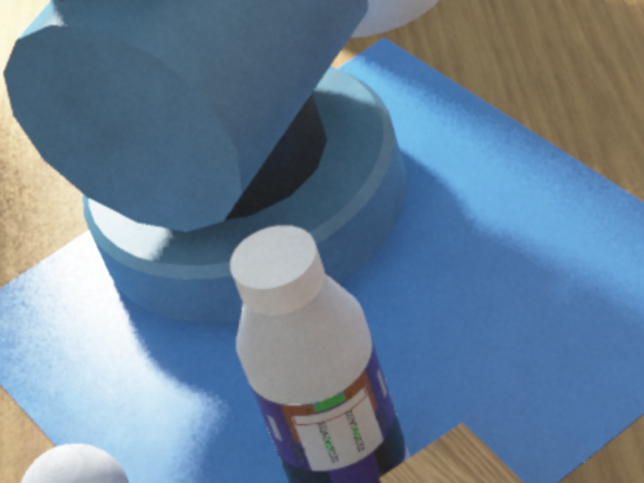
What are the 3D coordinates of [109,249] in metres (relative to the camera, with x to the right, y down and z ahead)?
(-0.091, 0.003, 0.782)

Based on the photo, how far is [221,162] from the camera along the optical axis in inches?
27.94

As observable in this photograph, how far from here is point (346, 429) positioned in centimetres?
64.7

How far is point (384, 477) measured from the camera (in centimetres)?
65.0

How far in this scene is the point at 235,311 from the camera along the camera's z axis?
76.9 cm

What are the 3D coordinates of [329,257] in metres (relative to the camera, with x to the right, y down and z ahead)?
(0.003, 0.007, 0.763)

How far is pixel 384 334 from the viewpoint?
2.469 ft

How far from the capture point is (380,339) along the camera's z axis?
75.1cm

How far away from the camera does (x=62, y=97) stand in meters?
0.726

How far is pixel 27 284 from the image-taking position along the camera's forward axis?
0.829 m

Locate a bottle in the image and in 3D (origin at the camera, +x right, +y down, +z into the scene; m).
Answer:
[315,379], at (-0.002, 0.047, 0.627)
